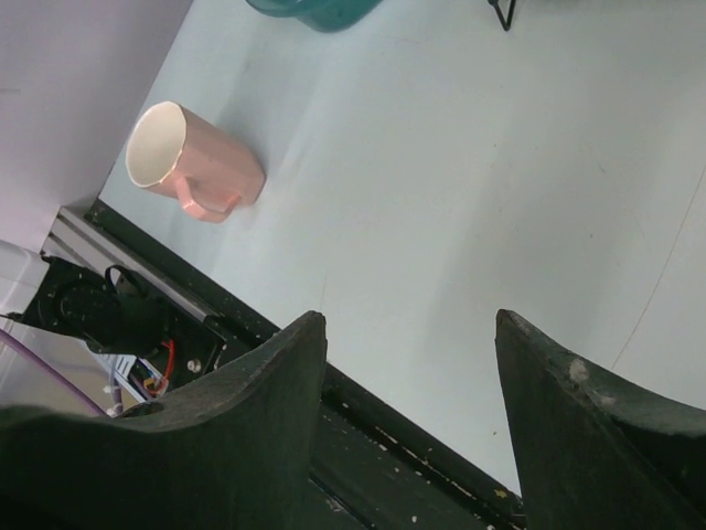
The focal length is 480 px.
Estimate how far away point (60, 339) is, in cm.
62.7
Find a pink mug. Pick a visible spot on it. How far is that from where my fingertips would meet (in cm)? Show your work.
Where the fingertips would meet: at (410, 321), depth ~ 14.9 cm
Pink mug: at (192, 165), depth ~ 41.9 cm
Forward = object depth - fingertip depth = 41.9 - 14.9 = 27.0 cm
Right of the fingertips ~ -19.4 cm
Down from the fingertips ~ -10.7 cm
Distance = sqrt(forward**2 + right**2 + down**2) = sqrt(27.0**2 + (-19.4)**2 + (-10.7)**2) = 34.9 cm
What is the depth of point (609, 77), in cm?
36.8
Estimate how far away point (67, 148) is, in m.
0.67
